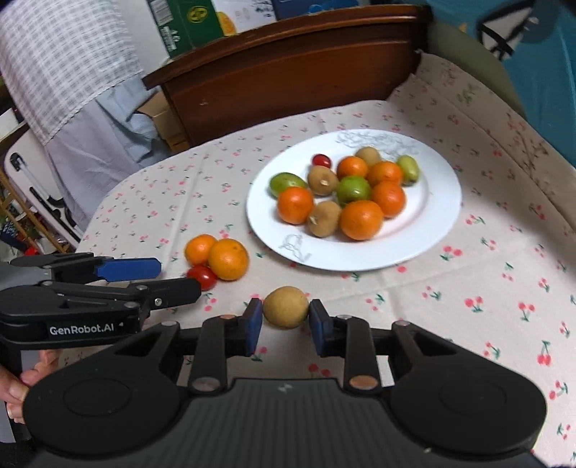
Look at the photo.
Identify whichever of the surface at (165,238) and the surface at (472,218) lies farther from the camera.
surface at (165,238)
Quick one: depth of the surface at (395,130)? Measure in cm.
31.0
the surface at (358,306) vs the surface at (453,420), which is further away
surface at (358,306)
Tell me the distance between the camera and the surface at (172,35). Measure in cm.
31.1
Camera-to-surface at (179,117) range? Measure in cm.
44.3
